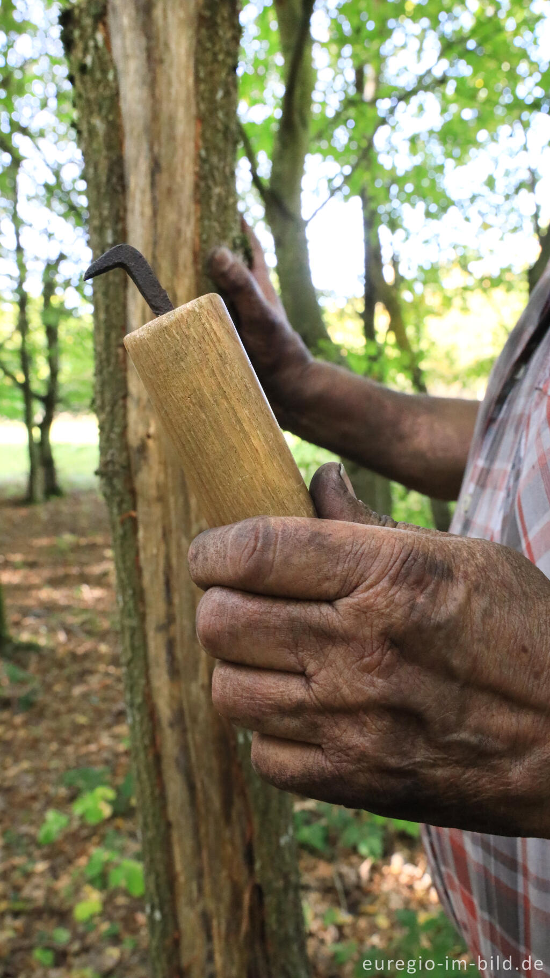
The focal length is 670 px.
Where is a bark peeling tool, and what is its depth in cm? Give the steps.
Pixel: (209, 401)
Edge pixels: (123, 245), (272, 515)
Span in pixels = √((272 − 123)² + (515 − 245)²) = 308 px
Physical span ≈ 13.0 cm
Depth = focal length × physical span / span in pixels = 670 × 13.0 / 308 = 28.3 cm
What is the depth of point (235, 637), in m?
0.273
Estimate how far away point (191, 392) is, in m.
0.279
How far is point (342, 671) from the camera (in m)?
0.261
